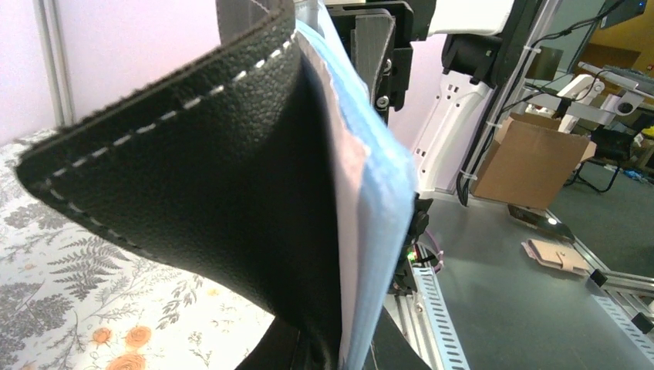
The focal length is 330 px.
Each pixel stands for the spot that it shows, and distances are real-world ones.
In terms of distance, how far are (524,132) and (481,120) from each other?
116 millimetres

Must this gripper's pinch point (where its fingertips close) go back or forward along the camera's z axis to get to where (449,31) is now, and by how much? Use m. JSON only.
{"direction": "forward", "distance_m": 0.257}

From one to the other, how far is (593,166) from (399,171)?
207.35 inches

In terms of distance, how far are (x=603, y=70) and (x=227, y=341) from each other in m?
0.97

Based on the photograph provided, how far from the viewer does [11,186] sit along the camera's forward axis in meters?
0.57

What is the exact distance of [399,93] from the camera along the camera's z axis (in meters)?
0.21

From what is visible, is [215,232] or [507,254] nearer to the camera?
[215,232]

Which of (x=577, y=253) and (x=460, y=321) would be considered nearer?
(x=460, y=321)

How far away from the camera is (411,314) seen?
519mm

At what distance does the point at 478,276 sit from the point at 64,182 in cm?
69.6

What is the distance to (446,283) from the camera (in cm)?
59.9

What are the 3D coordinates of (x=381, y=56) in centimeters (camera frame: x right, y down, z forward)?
(2.5, -6.0, 15.6)

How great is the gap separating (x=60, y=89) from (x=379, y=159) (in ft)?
3.21

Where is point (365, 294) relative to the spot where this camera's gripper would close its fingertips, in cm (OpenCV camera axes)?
(0.5, -1.5, -3.6)

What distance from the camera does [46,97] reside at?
0.75m

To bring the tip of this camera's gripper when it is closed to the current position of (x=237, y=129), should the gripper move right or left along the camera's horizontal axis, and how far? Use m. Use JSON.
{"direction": "left", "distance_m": 0.016}

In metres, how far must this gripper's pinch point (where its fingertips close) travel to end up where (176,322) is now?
0.41

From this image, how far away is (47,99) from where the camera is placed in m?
0.76

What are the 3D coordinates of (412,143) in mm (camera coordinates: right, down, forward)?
(220, -106, 877)

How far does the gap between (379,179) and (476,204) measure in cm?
93.5

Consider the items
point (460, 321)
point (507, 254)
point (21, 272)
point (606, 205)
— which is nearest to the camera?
point (21, 272)

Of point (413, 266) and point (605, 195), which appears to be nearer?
point (413, 266)

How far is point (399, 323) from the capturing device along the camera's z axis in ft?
1.66

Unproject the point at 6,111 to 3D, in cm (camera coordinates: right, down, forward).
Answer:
(-64.3, -14.5, 66.1)

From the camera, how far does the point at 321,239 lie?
0.07 meters

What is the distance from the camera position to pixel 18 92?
678 millimetres

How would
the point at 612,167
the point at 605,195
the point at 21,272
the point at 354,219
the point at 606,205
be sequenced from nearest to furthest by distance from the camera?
the point at 354,219 → the point at 21,272 → the point at 606,205 → the point at 605,195 → the point at 612,167
